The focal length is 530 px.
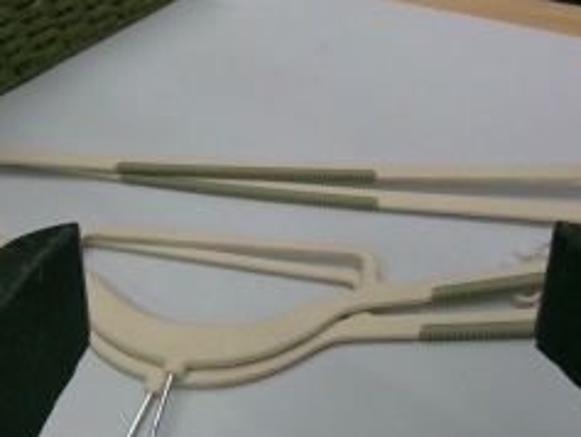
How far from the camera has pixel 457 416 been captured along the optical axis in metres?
0.197

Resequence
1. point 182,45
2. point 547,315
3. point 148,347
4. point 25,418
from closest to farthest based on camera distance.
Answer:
1. point 25,418
2. point 547,315
3. point 148,347
4. point 182,45

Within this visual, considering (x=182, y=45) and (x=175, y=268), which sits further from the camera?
(x=182, y=45)

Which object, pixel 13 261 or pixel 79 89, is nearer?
pixel 13 261

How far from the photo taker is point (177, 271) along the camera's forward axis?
0.255 m

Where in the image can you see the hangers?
(248, 175)

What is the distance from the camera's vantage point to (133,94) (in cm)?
37.2

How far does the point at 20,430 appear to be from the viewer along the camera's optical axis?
0.233 ft

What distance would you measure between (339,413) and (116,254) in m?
0.137

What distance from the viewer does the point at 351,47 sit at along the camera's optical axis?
394 mm

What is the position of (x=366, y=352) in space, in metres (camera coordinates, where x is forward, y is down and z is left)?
(0.218, 0.054, -0.030)

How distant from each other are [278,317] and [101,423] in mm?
81

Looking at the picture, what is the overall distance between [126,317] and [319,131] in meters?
0.162

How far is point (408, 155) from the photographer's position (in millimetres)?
302

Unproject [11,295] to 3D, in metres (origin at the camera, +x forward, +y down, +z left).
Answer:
(0.070, 0.010, 0.038)

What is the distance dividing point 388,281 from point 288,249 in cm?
4.9

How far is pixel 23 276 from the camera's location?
0.241 feet

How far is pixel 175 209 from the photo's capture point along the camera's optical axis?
0.285 metres
